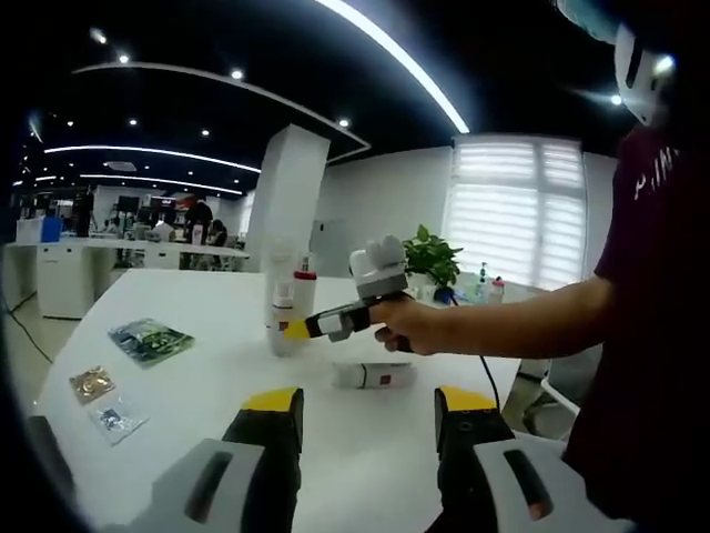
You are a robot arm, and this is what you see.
- distance from camera to the spot at pixel x=530, y=160 (metres): 1.88
- the spot at pixel x=526, y=244 observed depth (metres): 2.00
- distance camera to the spot at pixel x=208, y=146 (metres): 3.23
- d(the spot at pixel x=208, y=146, the spot at pixel x=179, y=264) (metres): 3.18
- the spot at pixel x=478, y=257–the spot at pixel x=530, y=160 distance (metres): 1.34
- the spot at pixel x=179, y=264 z distance from camera (metres): 1.70
